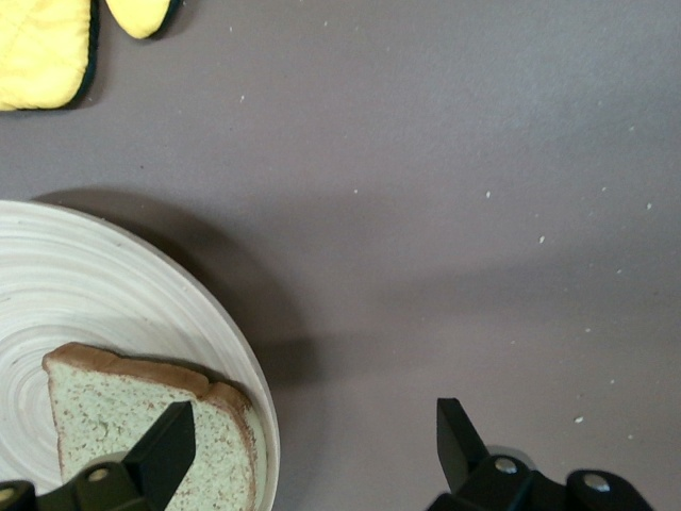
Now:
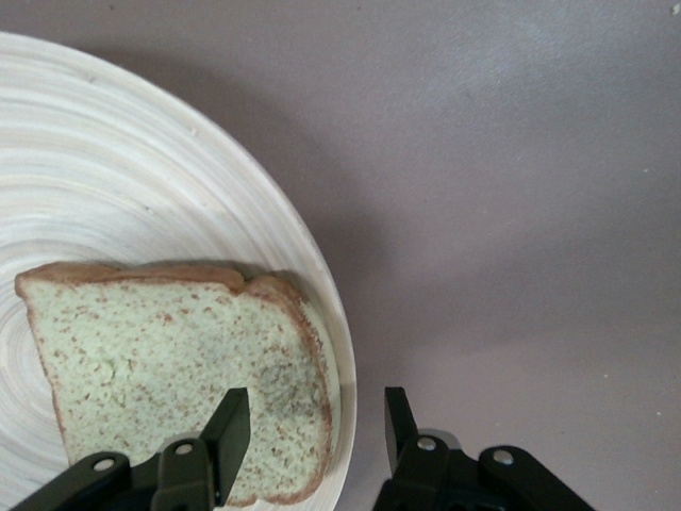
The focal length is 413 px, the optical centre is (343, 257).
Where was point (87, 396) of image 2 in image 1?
[84, 445]
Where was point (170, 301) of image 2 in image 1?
[154, 395]
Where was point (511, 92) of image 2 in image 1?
[421, 276]
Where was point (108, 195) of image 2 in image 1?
[118, 306]
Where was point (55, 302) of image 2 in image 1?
[70, 379]
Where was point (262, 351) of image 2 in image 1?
[213, 440]
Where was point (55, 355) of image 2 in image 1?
[65, 413]
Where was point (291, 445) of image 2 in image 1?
[226, 504]
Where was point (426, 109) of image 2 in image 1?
[358, 277]
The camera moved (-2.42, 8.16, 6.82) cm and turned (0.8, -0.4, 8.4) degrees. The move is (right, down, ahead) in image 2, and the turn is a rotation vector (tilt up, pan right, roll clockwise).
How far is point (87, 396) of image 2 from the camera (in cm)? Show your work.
Same point in image 1: (84, 445)
Lens distortion: small
With the camera's turn undone = (84, 445) rotated by (-0.8, 0.4, -8.4) degrees = (117, 487)
Parallax in y = 487 - 396 = 91 px
Pixels from centre = 487 - 257 = 230 px
Depth = (focal length * move down - pixels from centre * move ahead) / parallax = (413 * 8.16 - 230 * 6.82) / 91 = (3370.08 - 1568.6) / 91 = 1801.48 / 91 = 19.8 cm
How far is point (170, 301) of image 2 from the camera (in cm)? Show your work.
Same point in image 1: (154, 395)
Lens distortion: small
With the camera's turn undone = (154, 395) rotated by (-0.8, 0.4, -8.4) degrees = (179, 427)
Parallax in y = 427 - 301 = 126 px
Pixels from centre = 427 - 257 = 170 px
Depth = (focal length * move down - pixels from centre * move ahead) / parallax = (413 * 8.16 - 170 * 6.82) / 126 = (3370.08 - 1159.4) / 126 = 2210.68 / 126 = 17.5 cm
